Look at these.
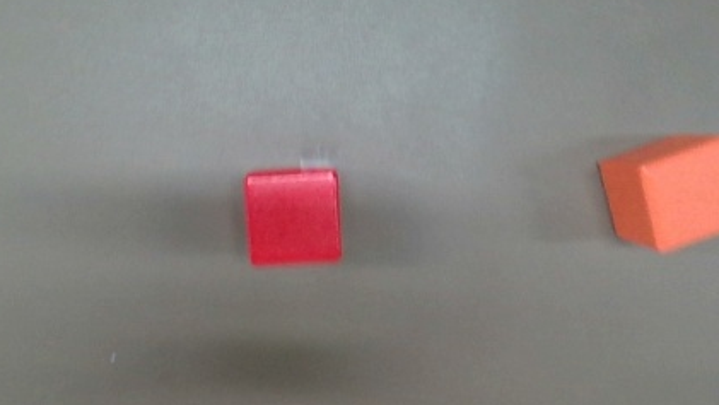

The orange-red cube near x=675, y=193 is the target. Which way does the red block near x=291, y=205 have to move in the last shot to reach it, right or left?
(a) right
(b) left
a

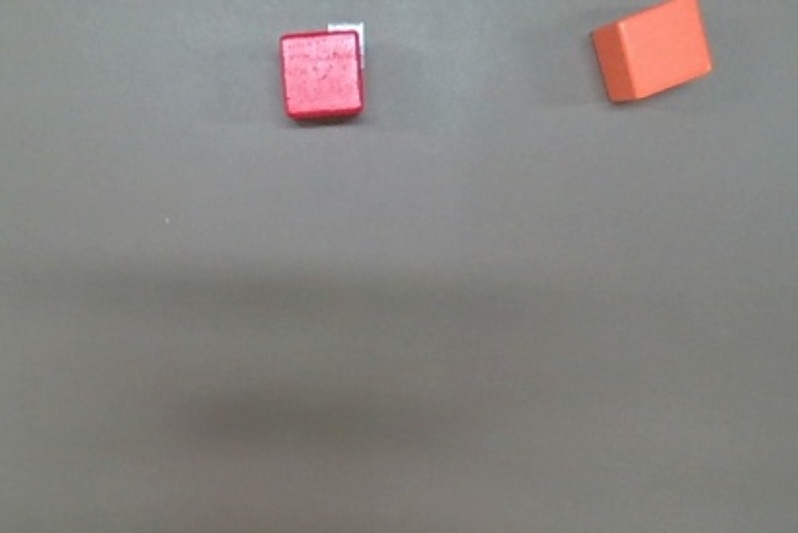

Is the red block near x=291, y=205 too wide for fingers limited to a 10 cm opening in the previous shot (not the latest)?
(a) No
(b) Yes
a

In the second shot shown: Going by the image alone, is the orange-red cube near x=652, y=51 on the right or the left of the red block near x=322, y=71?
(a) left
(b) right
b

